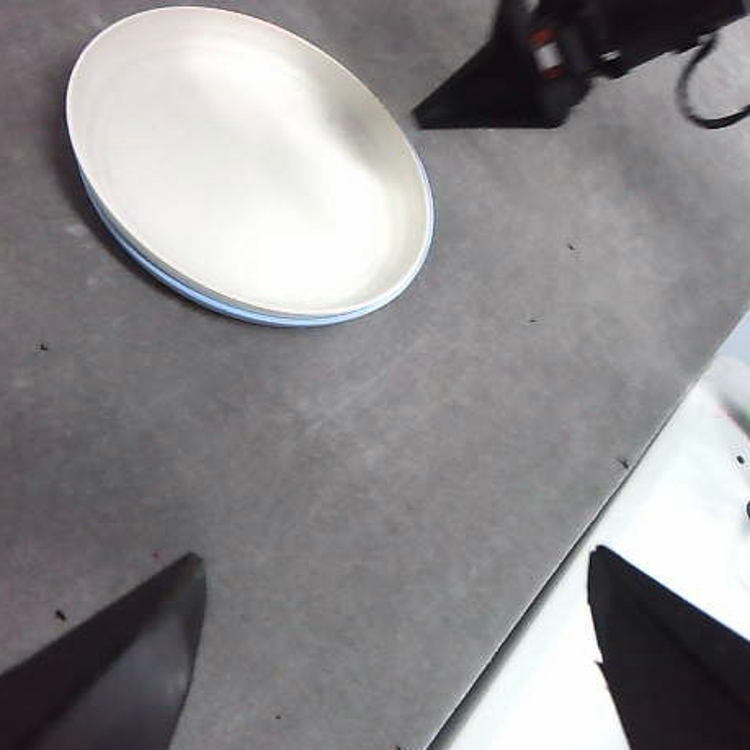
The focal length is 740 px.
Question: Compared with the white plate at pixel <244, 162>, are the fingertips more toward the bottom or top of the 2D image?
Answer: bottom

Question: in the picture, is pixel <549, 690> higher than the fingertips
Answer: no

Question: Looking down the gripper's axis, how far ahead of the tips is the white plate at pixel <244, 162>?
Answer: 352mm

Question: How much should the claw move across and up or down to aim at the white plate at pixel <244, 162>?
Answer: 92mm left and 45mm up

